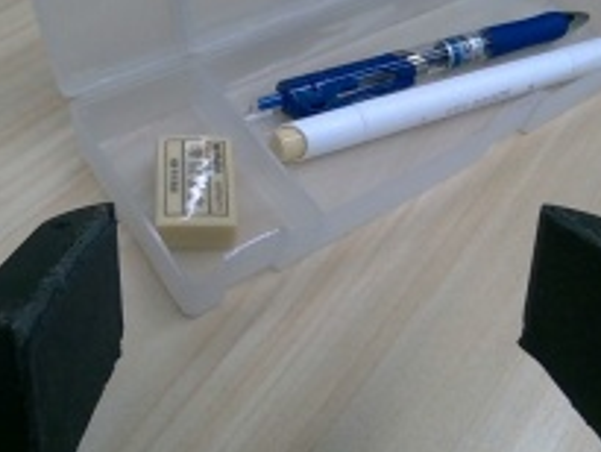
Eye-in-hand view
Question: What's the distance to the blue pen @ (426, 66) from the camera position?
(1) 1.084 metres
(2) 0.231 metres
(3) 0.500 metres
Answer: (2) 0.231 metres

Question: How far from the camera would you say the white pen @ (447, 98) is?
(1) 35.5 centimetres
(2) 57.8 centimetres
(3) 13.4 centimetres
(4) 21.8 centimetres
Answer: (4) 21.8 centimetres

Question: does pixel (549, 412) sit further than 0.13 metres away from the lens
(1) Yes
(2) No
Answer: (1) Yes

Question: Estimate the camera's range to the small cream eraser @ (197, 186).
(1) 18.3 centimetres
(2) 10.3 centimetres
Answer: (1) 18.3 centimetres

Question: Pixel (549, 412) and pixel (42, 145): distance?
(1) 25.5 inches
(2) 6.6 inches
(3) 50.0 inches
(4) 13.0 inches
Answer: (2) 6.6 inches

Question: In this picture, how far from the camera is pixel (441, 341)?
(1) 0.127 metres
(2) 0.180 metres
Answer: (2) 0.180 metres

